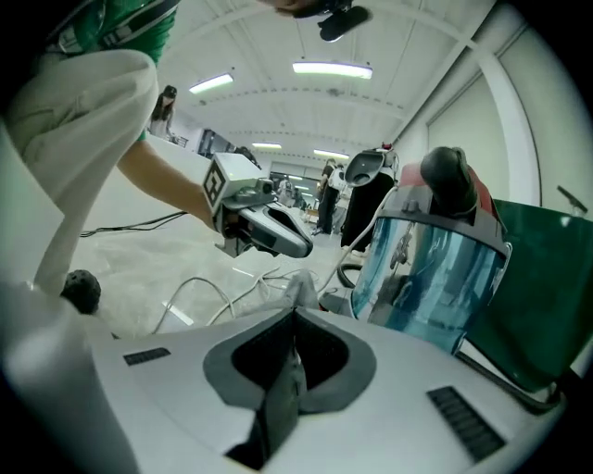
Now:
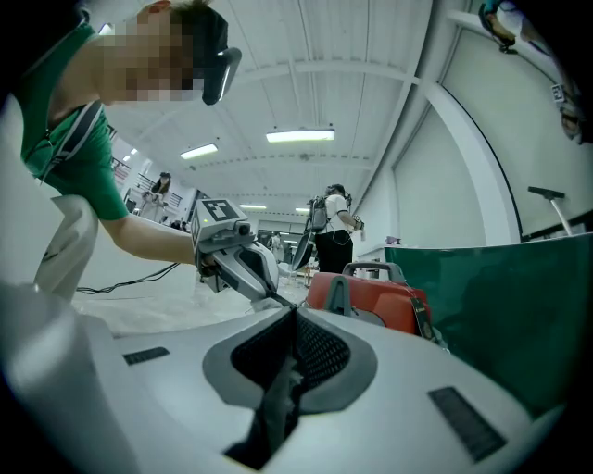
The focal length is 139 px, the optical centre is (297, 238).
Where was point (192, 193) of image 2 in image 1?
[199, 133]
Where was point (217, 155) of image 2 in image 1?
[231, 86]
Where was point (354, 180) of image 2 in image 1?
[383, 127]
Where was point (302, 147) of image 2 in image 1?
[332, 82]
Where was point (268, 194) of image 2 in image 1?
[284, 132]
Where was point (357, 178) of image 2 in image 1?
[387, 126]
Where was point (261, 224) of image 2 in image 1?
[274, 166]
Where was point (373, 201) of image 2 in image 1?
[400, 154]
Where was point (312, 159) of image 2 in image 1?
[341, 97]
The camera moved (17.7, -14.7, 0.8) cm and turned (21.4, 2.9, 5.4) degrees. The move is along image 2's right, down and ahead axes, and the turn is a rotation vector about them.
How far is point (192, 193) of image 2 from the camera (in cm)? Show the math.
In image 1: (199, 133)
Lens distortion: too large to triangulate
Depth ~ 582.8 cm
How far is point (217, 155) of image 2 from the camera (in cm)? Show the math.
In image 1: (231, 86)
Lens distortion: too large to triangulate
Depth ~ 309.0 cm
